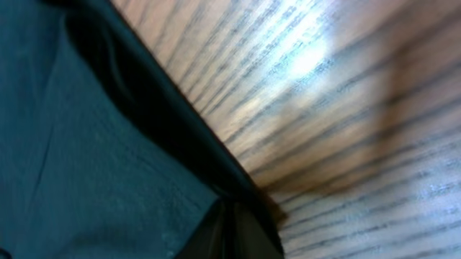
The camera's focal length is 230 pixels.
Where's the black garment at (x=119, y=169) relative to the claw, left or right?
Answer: Left
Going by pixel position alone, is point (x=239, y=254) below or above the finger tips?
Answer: Below
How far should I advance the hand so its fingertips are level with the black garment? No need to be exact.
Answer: 4 cm
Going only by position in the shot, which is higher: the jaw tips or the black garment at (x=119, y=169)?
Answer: The black garment at (x=119, y=169)
